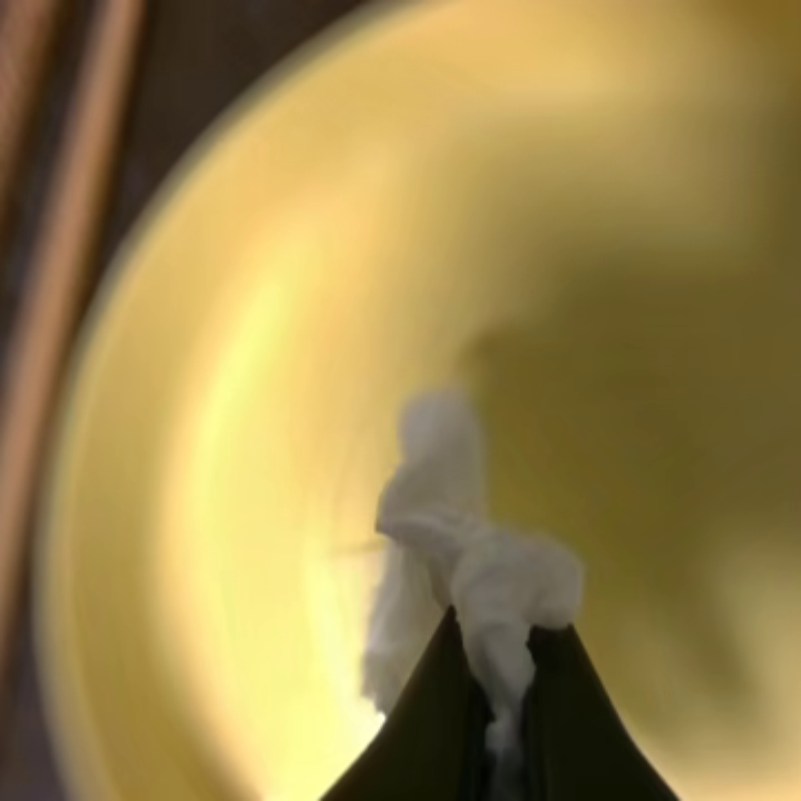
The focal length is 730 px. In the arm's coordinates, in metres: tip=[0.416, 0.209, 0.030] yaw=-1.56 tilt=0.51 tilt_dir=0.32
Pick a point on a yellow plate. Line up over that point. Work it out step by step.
Yellow plate: pixel (786, 243)
Spot straight below the gripper: (526, 608)
Gap right in the picture ≈ 0.043 m
Gap up in the picture ≈ 0.062 m
Picture right, in the arm's axes = (cos(yaw), sin(yaw)) = (cos(-1.56), sin(-1.56)) = (0.011, -1.000)
Picture up, in the arm's axes = (-sin(yaw), cos(yaw)) = (1.000, 0.011)
Move = gap right × picture right + gap up × picture up = 0.043 × (0.011, -1.000) + 0.062 × (1.000, 0.011) = (0.062, -0.042) m
Goal = tip + move = (0.416, 0.209) + (0.062, -0.042) = (0.478, 0.167) m
Length of the move = √(0.062² + (-0.042)²) = 0.075 m
Lined up to begin with (within 0.02 m)? 0.075 ≥ 0.02, so no
